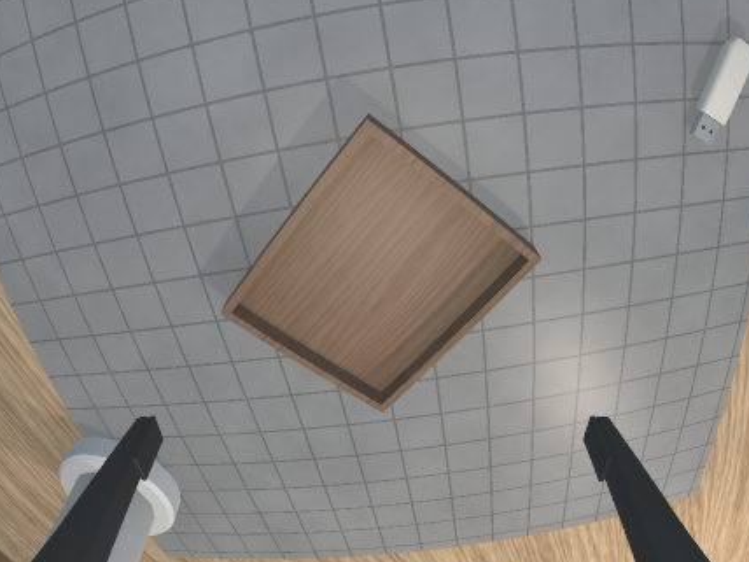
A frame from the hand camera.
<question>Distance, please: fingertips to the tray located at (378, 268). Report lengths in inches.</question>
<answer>5.1 in</answer>
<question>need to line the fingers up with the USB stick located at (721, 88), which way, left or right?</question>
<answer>right</answer>
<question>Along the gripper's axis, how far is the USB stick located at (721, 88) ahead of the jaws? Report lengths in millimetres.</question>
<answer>122 mm</answer>
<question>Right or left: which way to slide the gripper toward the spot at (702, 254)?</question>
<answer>right</answer>
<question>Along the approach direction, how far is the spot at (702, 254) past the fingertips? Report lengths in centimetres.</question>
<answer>13.0 cm</answer>
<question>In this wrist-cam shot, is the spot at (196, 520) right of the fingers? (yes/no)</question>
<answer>no</answer>
